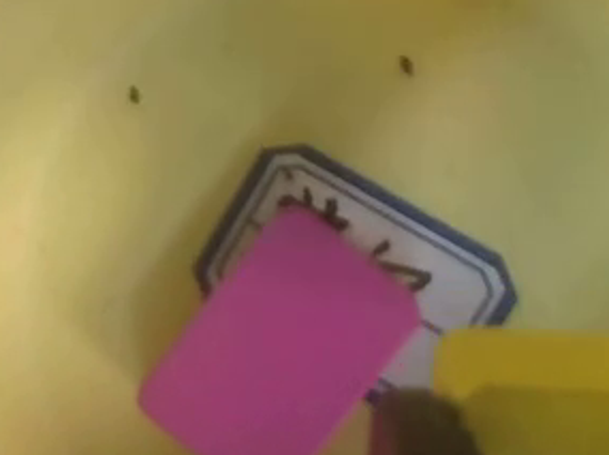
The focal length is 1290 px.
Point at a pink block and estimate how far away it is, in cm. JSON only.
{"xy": [291, 342], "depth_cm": 15.9}
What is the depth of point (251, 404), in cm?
16.0
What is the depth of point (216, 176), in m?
0.17
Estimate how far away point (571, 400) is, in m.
0.11
